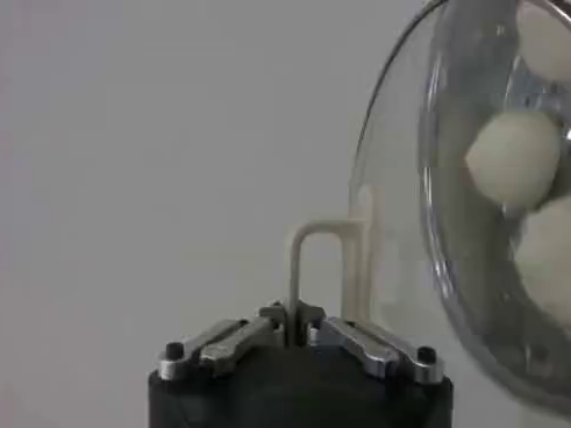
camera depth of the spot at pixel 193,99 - 20.1 in.
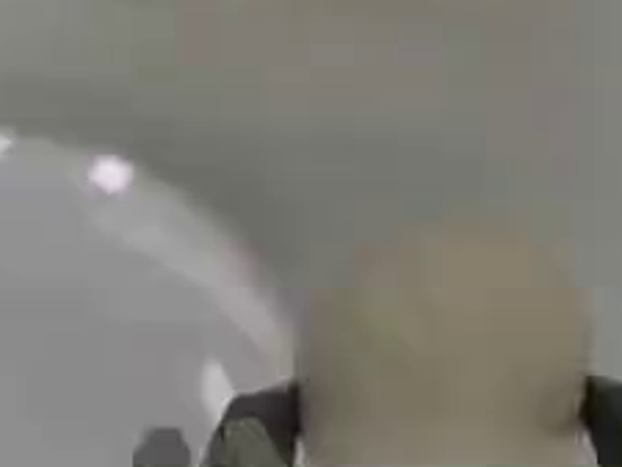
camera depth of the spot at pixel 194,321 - 17.7 in.
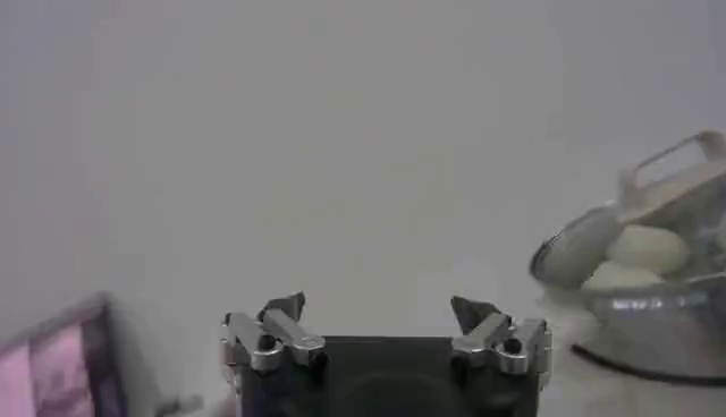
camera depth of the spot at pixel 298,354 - 5.1 in.
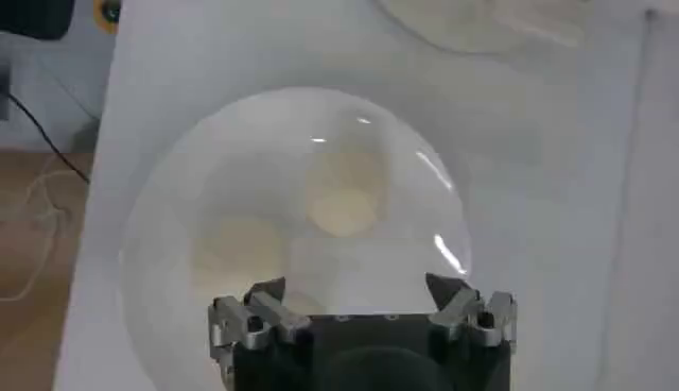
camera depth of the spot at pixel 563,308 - 15.5 in.
